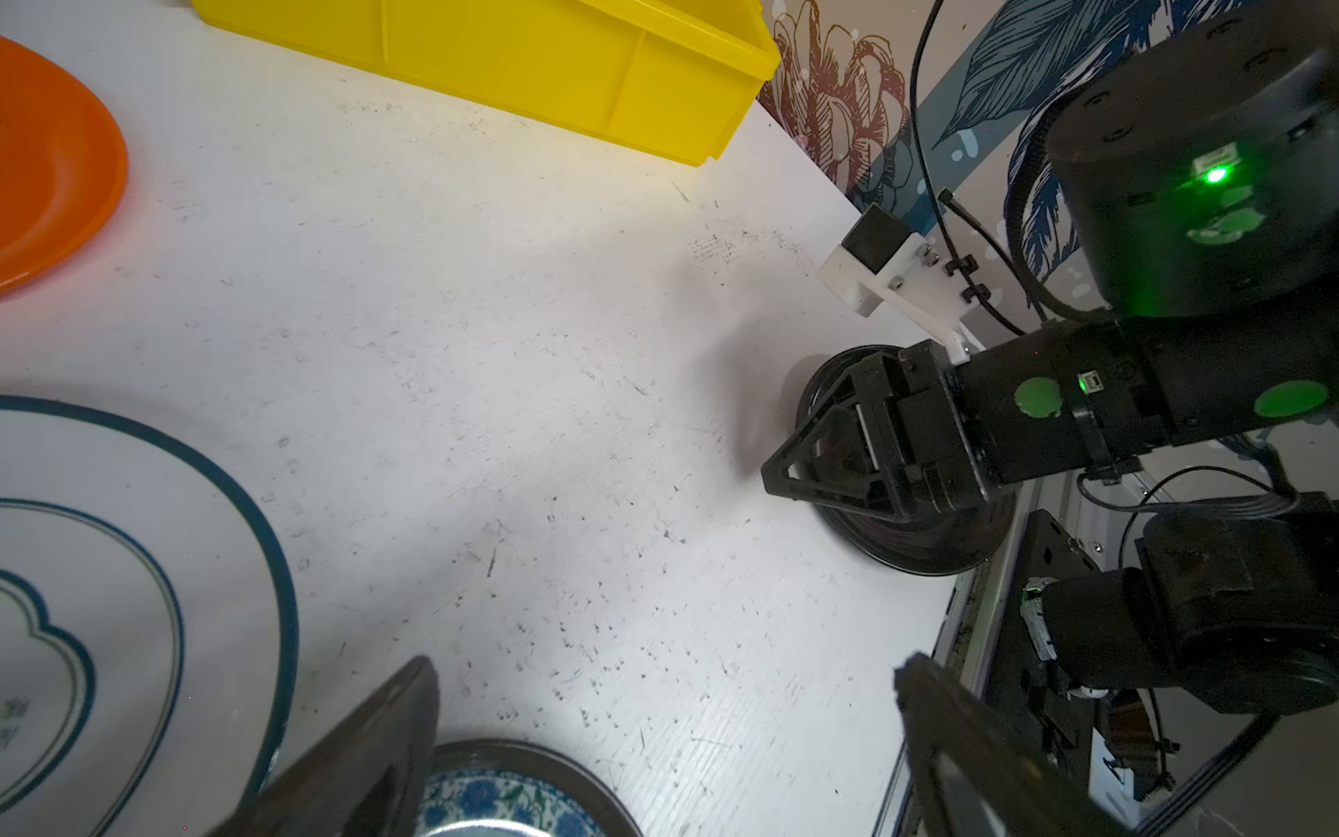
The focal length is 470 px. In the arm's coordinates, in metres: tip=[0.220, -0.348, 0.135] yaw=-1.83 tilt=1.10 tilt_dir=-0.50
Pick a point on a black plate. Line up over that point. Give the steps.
Black plate: pixel (921, 558)
Going straight down, the gripper lands at: (536, 706)
Error right in the image ≈ 0.230 m
Error up in the image ≈ 0.081 m
Image right, in the arm's axes = (cos(yaw), sin(yaw)) = (cos(-1.83), sin(-1.83)) = (-0.256, -0.967)
Image up, in the arm's axes = (-sin(yaw), cos(yaw)) = (0.967, -0.256)
Move = error right · image right + error up · image up = 0.230 · (-0.256, -0.967) + 0.081 · (0.967, -0.256) = (0.019, -0.243) m
Goal = tip + move = (0.220, -0.348) + (0.019, -0.243) = (0.239, -0.591) m
Distance to move = √(0.019² + (-0.243)²) = 0.244 m
Lined up already (within 0.02 m)? 0.244 ≥ 0.02, so no
